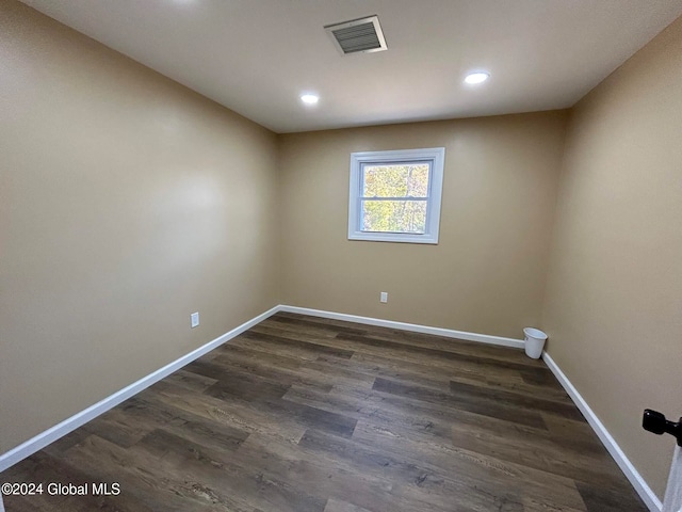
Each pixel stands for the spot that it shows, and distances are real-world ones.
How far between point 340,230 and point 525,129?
85.0 inches

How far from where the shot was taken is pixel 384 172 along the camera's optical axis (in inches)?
131

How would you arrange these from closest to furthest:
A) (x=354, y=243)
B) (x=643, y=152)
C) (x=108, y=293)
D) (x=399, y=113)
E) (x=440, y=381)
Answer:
(x=643, y=152)
(x=108, y=293)
(x=440, y=381)
(x=399, y=113)
(x=354, y=243)

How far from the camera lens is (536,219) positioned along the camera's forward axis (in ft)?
9.14

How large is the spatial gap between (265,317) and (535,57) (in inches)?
140

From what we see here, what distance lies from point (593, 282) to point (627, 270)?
37 centimetres

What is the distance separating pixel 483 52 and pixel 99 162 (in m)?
2.49

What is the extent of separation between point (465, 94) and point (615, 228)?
1458 millimetres

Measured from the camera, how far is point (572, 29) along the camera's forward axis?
4.89 ft

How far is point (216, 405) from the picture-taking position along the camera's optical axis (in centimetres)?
201

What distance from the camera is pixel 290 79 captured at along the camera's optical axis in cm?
211

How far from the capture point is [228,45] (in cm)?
171

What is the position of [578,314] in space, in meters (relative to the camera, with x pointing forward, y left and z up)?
(2.16, -1.82, -0.45)

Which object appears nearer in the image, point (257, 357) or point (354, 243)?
point (257, 357)

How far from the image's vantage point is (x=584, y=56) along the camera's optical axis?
1730 mm

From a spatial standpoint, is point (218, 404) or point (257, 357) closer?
point (218, 404)

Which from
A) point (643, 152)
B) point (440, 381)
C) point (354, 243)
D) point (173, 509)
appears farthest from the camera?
point (354, 243)

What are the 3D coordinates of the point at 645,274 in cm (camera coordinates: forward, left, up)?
(151, -163, -10)

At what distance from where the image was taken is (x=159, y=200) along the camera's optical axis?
2.18m

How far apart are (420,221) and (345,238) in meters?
0.91

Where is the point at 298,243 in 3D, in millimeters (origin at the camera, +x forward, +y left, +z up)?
(3760, 561, 163)

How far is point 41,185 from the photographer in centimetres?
154

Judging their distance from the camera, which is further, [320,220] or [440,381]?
[320,220]
